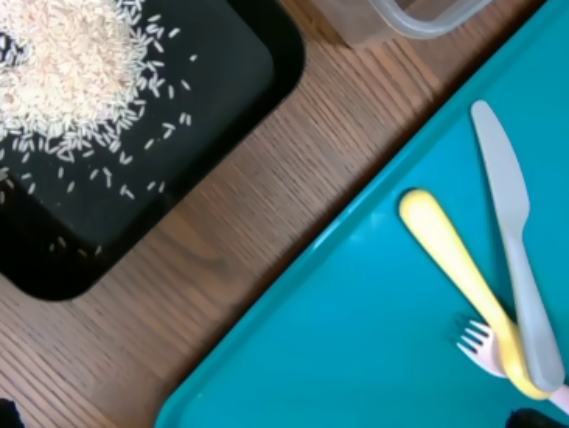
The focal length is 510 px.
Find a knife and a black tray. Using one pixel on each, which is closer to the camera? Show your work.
Knife: pixel (544, 363), depth ≈ 31.2 cm
Black tray: pixel (240, 35), depth ≈ 27.1 cm
Compare the depths: 27.1 < 31.2
Answer: black tray
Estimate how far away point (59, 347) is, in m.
0.297
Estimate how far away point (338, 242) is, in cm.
29.6
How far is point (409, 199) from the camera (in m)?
0.291
